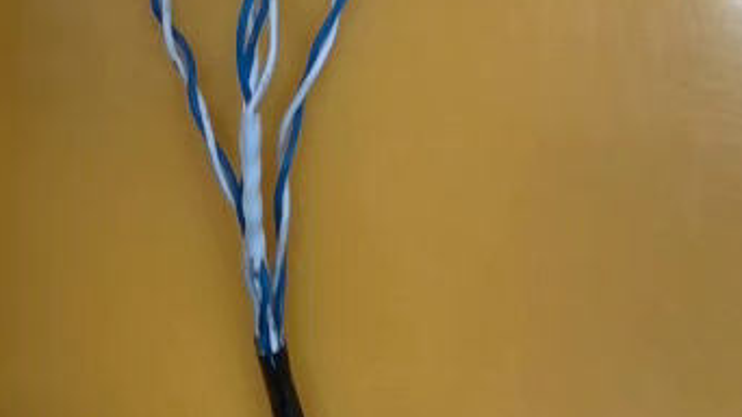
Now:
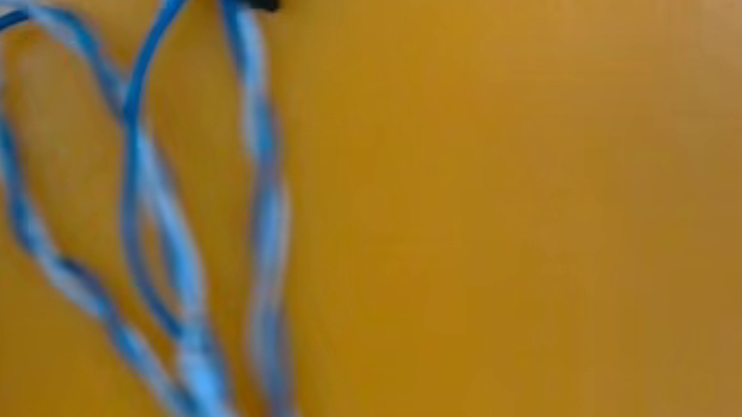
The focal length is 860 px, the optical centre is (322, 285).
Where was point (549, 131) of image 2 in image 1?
[567, 27]
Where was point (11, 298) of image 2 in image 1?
[167, 92]
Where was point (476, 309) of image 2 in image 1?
[496, 147]
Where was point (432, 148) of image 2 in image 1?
[486, 27]
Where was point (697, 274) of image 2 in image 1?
[649, 144]
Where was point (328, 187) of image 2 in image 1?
[410, 44]
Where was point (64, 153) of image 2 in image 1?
out of view
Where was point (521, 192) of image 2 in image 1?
[541, 67]
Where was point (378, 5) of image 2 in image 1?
out of view
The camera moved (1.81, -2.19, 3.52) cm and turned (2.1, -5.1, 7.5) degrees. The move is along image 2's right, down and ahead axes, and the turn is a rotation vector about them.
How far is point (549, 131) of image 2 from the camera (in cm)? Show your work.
Same point in image 1: (567, 27)
Lens distortion: small
Without the rotation = (567, 27) rotated by (-2.1, 5.1, -7.5) degrees = (614, 19)
Shift in y = 19 - 131 = -112 px
Pixels from centre = 19 - 285 = -266 px
Depth = (focal length * move down - pixels from centre * move ahead) / shift = (860 * (-2.19) - (-266) * 3.52) / (-112) = (-1883.4 - (-936.32)) / (-112) = -947.08 / (-112) = 8.5 cm
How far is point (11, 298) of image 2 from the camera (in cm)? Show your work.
Same point in image 1: (167, 92)
Lens distortion: small
Without the rotation = (167, 92) rotated by (-2.1, 5.1, -7.5) degrees = (224, 144)
Shift in x = 224 - 11 = 213 px
Pixels from centre = 224 - 322 = -98 px
Depth = (focal length * move right - pixels from centre * move ahead) / shift = (860 * 1.81 - (-98) * 3.52) / 213 = (1556.6 - (-344.96)) / 213 = 1901.56 / 213 = 8.9 cm
